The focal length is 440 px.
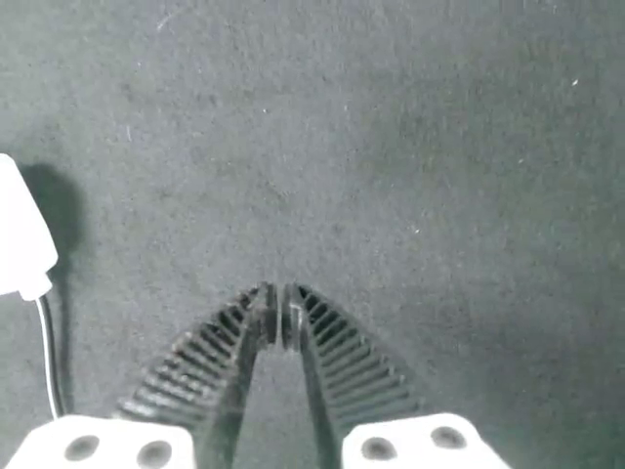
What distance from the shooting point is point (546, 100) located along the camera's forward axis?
0.538ft

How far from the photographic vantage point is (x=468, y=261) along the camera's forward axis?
6.91 inches

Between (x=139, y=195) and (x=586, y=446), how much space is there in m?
0.212

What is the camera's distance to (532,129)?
0.545ft

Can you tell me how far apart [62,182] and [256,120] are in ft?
0.281

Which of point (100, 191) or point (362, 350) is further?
point (100, 191)

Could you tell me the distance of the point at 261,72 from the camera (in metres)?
0.172

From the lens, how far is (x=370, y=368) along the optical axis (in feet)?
0.312

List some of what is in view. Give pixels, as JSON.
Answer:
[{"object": "thin cord", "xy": [48, 344]}]

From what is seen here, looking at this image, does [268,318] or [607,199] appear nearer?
[268,318]

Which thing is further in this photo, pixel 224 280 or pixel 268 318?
pixel 224 280

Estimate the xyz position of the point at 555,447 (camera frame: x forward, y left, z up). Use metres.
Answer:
(0.184, -0.103, -0.091)

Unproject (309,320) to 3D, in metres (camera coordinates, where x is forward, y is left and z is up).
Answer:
(0.113, -0.001, -0.024)

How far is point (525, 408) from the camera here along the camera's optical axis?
0.182 m

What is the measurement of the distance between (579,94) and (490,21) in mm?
42

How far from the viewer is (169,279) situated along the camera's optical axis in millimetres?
188

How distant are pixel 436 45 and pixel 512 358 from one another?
0.412ft

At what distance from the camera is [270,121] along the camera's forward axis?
0.174m
